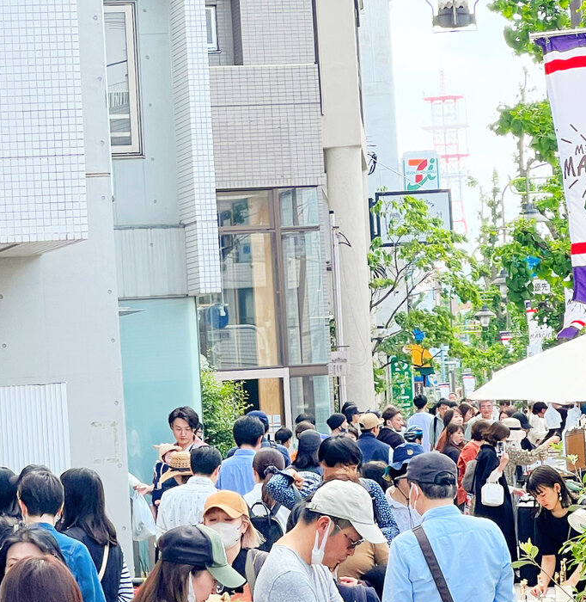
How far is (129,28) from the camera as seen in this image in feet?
107

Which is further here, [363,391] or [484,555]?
[363,391]

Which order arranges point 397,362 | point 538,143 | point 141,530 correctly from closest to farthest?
point 141,530 → point 538,143 → point 397,362

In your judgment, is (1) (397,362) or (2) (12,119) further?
(1) (397,362)

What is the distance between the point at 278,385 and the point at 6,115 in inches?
766

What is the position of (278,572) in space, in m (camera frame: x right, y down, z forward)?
(-0.05, 1.04, 9.10)

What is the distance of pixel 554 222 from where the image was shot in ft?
124

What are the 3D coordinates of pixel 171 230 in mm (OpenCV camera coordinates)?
(-1684, -970, 32831)

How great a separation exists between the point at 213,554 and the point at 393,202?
2186 inches

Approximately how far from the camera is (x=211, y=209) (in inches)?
1257

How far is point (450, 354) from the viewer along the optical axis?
229 ft

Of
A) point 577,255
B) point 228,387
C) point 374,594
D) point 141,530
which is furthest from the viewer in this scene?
point 228,387

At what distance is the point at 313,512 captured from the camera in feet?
30.4

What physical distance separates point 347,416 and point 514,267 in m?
3.36

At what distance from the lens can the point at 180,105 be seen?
3195 cm

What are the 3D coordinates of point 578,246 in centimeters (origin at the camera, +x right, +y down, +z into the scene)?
(197, -38, 1636)

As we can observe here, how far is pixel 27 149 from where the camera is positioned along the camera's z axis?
23.8 meters

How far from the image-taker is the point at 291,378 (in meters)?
43.0

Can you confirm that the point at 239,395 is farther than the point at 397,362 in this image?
No

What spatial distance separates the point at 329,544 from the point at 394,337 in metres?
54.1

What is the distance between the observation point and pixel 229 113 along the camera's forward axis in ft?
138

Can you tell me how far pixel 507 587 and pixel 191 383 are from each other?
21.5 m

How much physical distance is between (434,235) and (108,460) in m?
35.4
